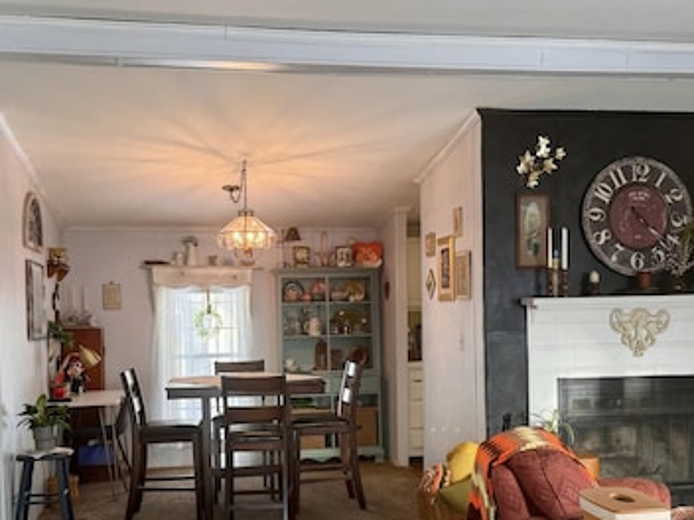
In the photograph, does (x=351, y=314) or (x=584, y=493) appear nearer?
(x=584, y=493)

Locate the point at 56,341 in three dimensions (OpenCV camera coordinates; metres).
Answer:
(-2.37, 0.67, 6.56)

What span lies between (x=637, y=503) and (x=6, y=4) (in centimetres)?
291

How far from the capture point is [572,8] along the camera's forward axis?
344cm

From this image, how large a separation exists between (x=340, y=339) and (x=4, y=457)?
4.01 m

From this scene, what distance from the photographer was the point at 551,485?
8.81ft

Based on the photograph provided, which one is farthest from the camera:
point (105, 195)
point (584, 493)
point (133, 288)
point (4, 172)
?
point (133, 288)

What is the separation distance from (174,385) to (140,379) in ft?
7.14

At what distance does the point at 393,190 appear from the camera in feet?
21.8

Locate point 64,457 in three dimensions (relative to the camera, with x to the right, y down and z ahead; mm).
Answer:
(-1546, 1083, 4341)

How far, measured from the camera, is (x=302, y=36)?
3634 mm

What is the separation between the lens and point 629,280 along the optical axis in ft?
16.0

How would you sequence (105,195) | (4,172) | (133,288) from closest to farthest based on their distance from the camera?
(4,172) → (105,195) → (133,288)

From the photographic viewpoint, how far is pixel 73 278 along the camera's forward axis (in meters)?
7.58

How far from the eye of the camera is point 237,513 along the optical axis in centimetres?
528

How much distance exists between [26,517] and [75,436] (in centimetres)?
164

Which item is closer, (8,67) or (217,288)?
(8,67)

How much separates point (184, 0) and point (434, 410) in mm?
3523

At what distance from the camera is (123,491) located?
20.2 feet

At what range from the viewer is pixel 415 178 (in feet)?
20.8

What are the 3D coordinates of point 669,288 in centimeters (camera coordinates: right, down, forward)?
(195, 18, 490)

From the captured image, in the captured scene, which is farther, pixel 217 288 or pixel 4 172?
pixel 217 288

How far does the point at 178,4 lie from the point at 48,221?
12.4 ft
